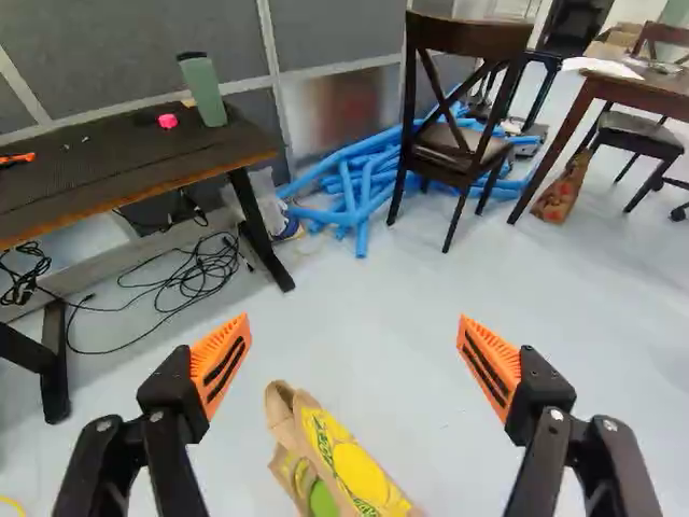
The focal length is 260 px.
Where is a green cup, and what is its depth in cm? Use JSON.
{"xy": [204, 88], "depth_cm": 76.1}
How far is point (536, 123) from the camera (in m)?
2.342
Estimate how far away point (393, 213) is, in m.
1.466
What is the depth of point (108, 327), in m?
1.061
